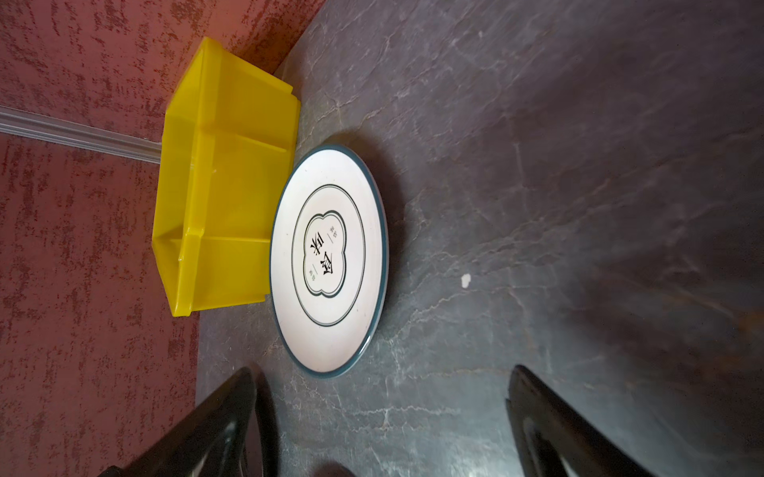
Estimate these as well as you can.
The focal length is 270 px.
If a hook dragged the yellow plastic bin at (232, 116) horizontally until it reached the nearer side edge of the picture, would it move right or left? Left
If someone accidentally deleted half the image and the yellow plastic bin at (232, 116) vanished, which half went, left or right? Left
